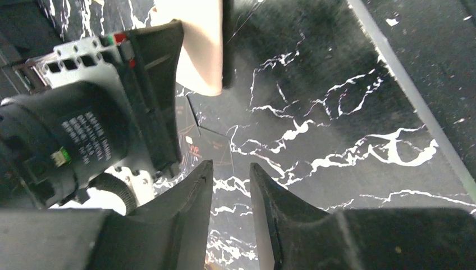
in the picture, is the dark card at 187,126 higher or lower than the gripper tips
higher
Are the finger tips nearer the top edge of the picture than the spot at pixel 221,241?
yes
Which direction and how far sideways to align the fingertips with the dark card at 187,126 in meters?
left: 0.057 metres
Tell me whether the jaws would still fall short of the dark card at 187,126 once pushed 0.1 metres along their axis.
yes
